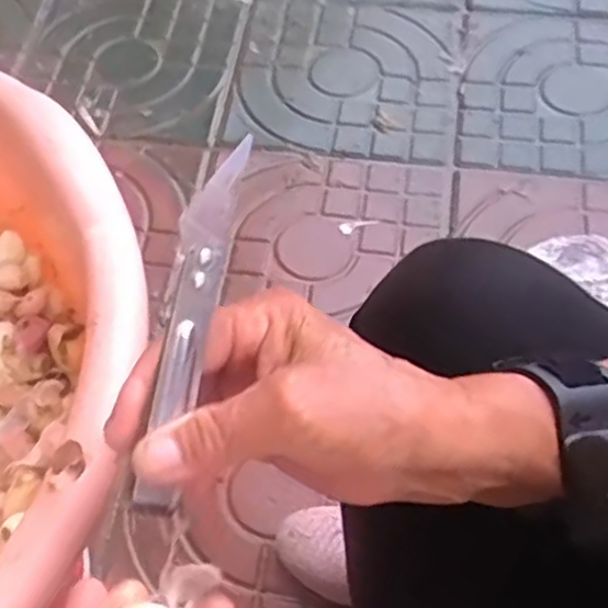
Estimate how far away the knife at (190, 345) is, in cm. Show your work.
Opposite edges: (220, 164), (147, 514)
True size across the view ≈ 12.5 cm
Size in the image = √((220 − 147)² + (514 − 164)²) = 358 px
Focal length ≈ 760 px
Distance = focal length × true size / size in the image = 760 × 12.5 / 358 = 26.5 cm
